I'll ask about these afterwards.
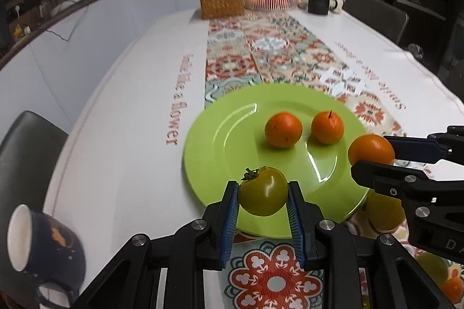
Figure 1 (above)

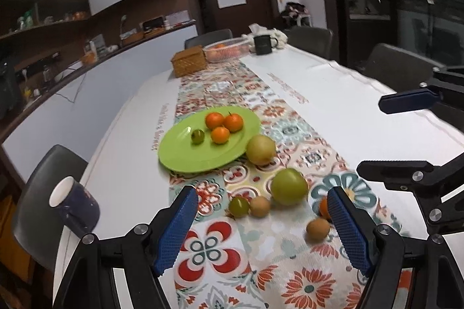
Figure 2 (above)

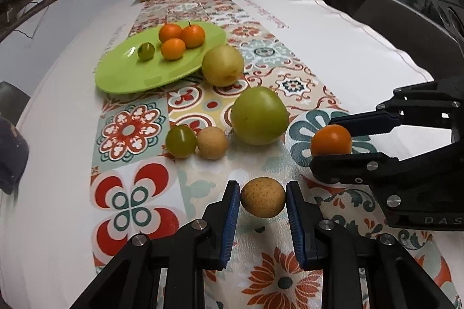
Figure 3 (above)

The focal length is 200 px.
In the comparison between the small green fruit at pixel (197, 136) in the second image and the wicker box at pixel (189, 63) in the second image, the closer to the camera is the small green fruit.
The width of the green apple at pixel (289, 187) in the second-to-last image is 48 millimetres.
